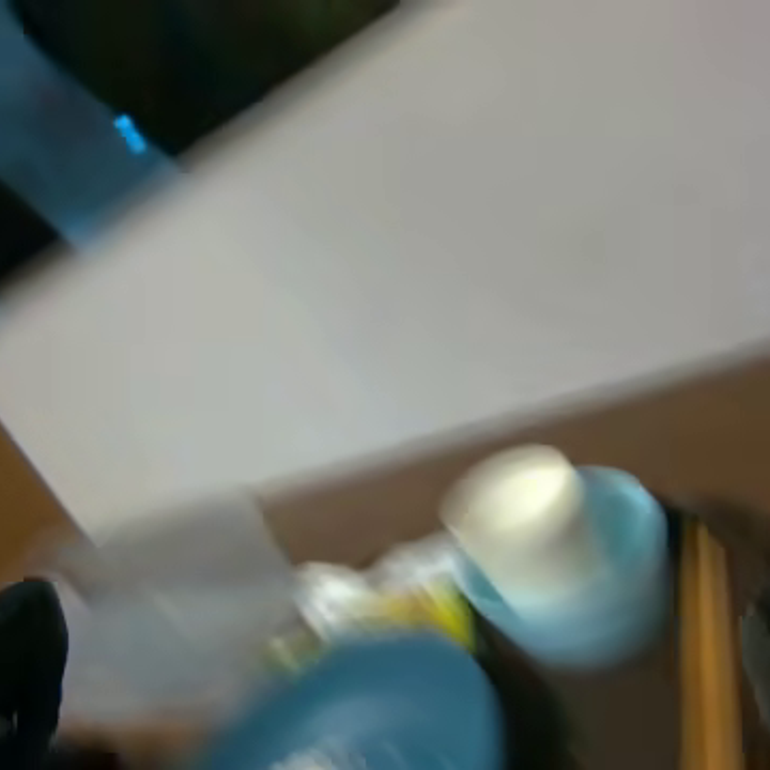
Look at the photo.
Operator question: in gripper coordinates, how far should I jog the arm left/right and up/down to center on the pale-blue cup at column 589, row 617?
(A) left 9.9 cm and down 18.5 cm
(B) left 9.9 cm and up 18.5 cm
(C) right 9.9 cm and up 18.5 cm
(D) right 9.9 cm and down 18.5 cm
D
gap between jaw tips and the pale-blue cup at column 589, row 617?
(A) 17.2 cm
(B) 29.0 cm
B
